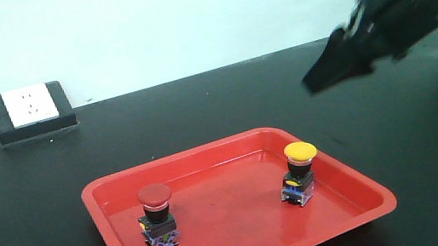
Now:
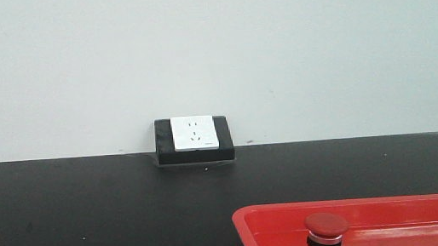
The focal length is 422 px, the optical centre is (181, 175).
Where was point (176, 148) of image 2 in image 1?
[15, 125]
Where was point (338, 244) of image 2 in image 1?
[167, 208]
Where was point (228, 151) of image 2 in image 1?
[69, 117]
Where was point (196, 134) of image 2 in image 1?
[33, 107]
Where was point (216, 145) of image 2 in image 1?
[56, 114]
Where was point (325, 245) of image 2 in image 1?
[157, 211]
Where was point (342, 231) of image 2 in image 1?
[167, 198]
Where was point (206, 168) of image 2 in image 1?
[51, 139]
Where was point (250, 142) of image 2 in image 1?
[89, 100]
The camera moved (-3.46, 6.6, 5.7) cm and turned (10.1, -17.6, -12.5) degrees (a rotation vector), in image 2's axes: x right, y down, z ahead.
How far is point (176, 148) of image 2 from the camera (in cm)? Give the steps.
In image 1: (15, 125)
Lens distortion: small
Corrected for the turn = (15, 125) rotated by (-10.1, 17.6, 12.5) degrees = (158, 182)
Parallax in y = 182 - 148 = 34 px
Pixels from centre = 182 - 175 = 7 px
Depth = (focal length * move down - pixels from centre * move ahead) / parallax = (422 * 6.6 - 7 * 5.7) / 34 = (2785.2 - 39.9) / 34 = 2745.3 / 34 = 80.7 cm
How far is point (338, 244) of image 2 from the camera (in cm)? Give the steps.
In image 1: (167, 208)
Lens distortion: small
Corrected for the turn = (167, 208) rotated by (-10.1, 17.6, 12.5) degrees = (284, 298)
Parallax in x = 284 - 338 = -54 px
Pixels from centre = 284 - 181 = 103 px
Depth = (focal length * move right - pixels from centre * move ahead) / parallax = (422 * (-3.46) - 103 * 5.7) / (-54) = (-1460.12 - 587.1) / (-54) = -2047.22 / (-54) = 37.9 cm
